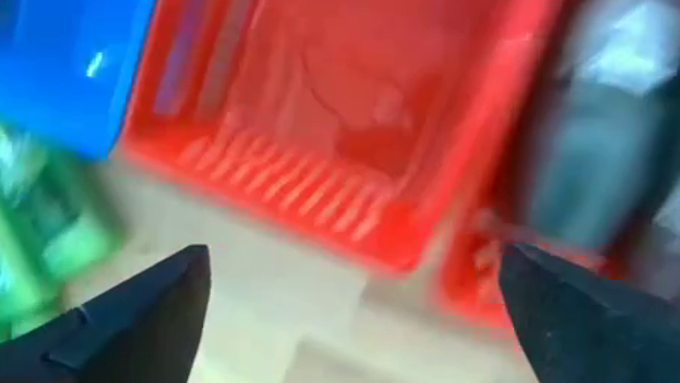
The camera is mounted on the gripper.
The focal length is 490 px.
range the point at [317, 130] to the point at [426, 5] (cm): 6.7
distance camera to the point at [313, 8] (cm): 20.1
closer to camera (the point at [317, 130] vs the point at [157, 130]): point at [157, 130]
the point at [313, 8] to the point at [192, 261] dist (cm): 14.0
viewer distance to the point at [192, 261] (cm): 9.5
